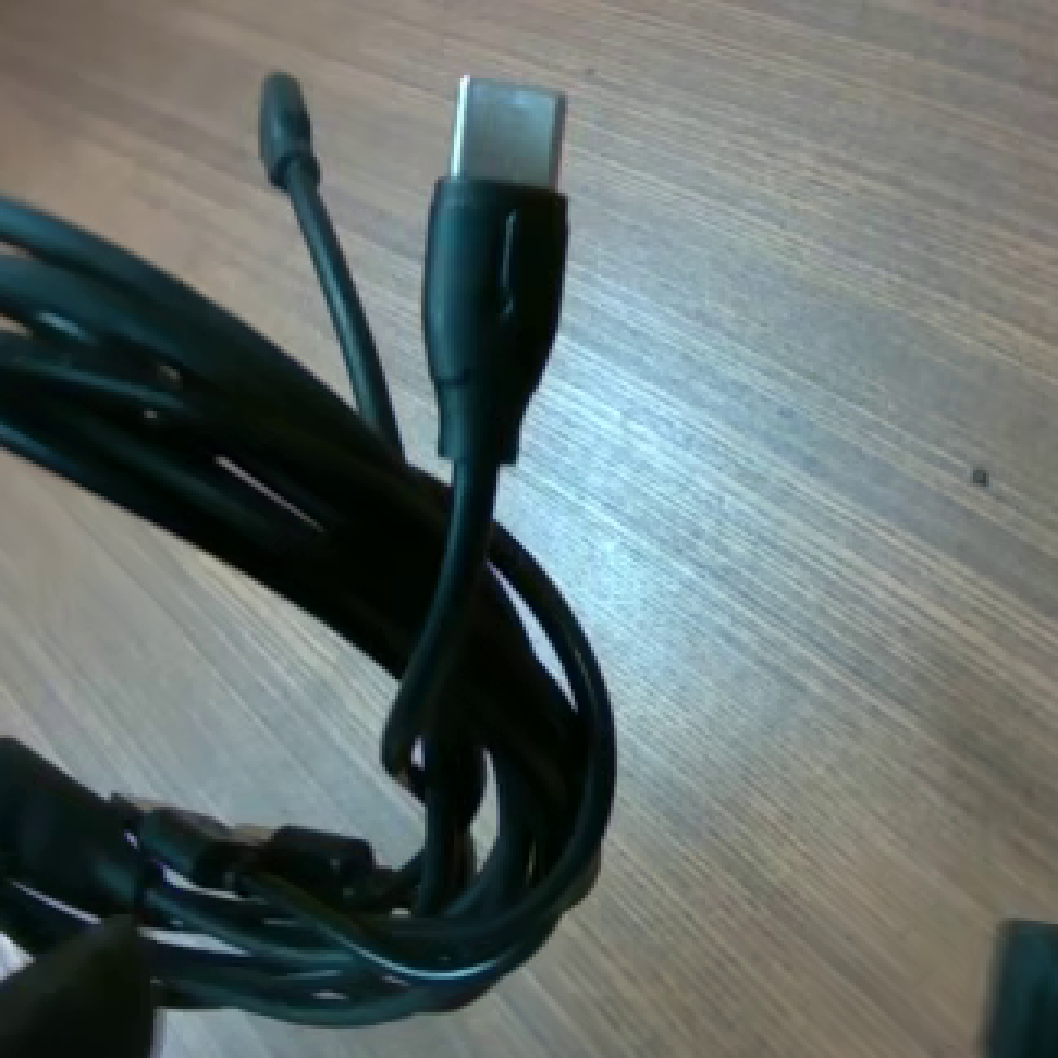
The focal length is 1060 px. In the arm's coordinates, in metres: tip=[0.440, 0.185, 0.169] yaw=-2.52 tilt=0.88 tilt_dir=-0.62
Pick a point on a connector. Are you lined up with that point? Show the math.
Connector: at (481, 298)
Spot straight below the gripper: (870, 1000)
Offset right in the image ≈ -0.003 m
Offset up in the image ≈ 0.060 m
Image right, in the arm's axes = (cos(yaw), sin(yaw)) = (cos(-2.52), sin(-2.52)) = (-0.813, -0.582)
Image up, in the arm's axes = (-sin(yaw), cos(yaw)) = (0.582, -0.813)
Move = offset right * image right + offset up * image up = -0.003 * (-0.813, -0.582) + 0.060 * (0.582, -0.813) = (0.037, -0.047) m
New position = tip + move = (0.440, 0.185) + (0.037, -0.047) = (0.477, 0.138) m
Distance to move = sqrt(0.037^2 + (-0.047)^2) = 0.060 m
Lined up (within 0.02 m)? 0.060 >= 0.02, so no
